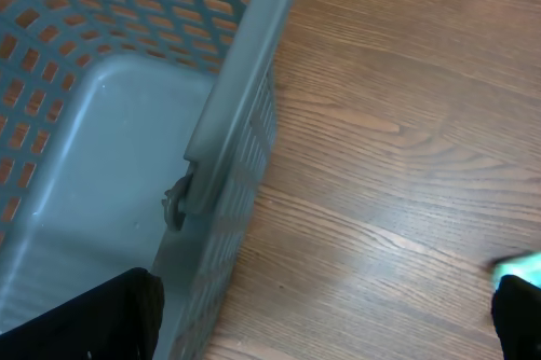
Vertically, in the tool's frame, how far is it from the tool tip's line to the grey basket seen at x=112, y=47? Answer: Up: 2.1 centimeters
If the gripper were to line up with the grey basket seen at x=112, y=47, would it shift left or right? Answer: Left
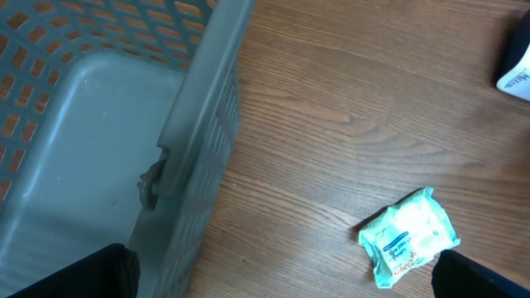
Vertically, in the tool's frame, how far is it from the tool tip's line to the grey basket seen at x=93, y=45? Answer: Up: 2.3 centimeters
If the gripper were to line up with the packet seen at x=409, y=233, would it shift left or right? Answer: Right
